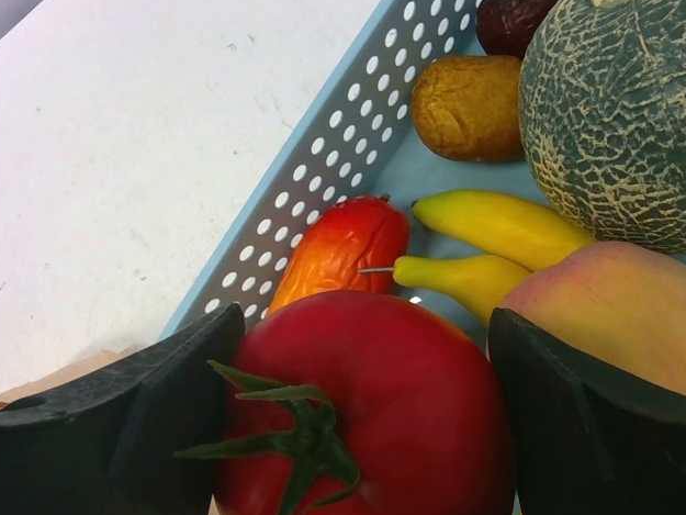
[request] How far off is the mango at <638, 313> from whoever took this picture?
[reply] 12.9 centimetres.
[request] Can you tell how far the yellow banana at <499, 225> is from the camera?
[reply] 21.5 centimetres.
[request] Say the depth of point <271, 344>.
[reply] 10.7 centimetres.
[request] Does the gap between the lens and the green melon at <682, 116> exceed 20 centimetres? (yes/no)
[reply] No.
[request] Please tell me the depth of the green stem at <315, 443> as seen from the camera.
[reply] 9.2 centimetres.
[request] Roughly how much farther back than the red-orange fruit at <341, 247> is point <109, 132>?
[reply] 15.0 centimetres.
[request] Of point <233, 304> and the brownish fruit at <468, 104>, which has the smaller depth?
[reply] Point <233, 304>.
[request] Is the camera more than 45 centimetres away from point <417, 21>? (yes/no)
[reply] No.
